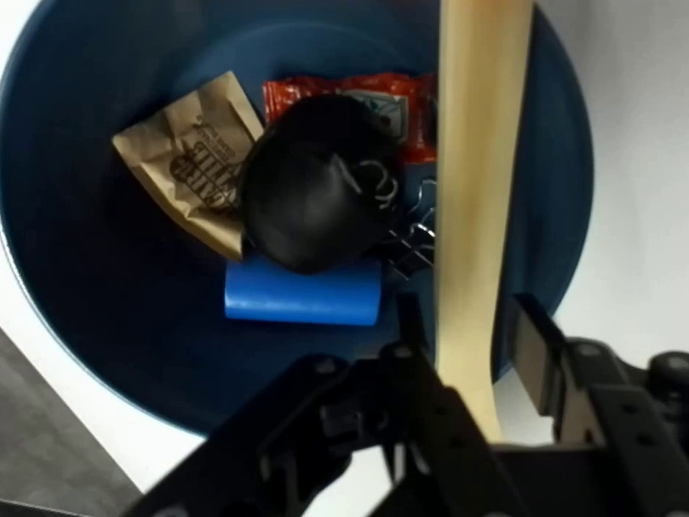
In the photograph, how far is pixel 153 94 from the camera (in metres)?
0.184

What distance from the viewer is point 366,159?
0.169 meters

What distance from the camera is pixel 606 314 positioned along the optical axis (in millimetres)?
247

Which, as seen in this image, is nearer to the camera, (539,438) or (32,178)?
(32,178)

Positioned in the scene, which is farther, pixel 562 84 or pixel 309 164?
pixel 309 164

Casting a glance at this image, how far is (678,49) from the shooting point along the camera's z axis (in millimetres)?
193

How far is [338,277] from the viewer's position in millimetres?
202

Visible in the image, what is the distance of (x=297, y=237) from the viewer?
178mm

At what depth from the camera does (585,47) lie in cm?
19.2

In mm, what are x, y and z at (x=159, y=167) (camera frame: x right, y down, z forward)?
(-64, -31, 186)

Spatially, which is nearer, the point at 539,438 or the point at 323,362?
the point at 323,362

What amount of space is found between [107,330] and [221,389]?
0.045 metres

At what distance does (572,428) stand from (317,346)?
11.9 cm

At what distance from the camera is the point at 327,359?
0.120m

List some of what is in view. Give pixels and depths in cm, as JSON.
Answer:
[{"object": "blue cylinder", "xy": [302, 293], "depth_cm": 19.9}, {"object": "spoon", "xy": [476, 187], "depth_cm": 14.3}, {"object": "red packet", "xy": [342, 87], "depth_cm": 18.8}, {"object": "bowl", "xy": [90, 287], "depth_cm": 17.7}, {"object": "brown packet", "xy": [187, 162], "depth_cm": 19.1}]

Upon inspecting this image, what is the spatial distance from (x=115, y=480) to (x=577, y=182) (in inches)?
59.25

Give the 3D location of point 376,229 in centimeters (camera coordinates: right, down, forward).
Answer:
(1.1, -1.0, 17.7)

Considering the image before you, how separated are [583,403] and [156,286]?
15.1 centimetres
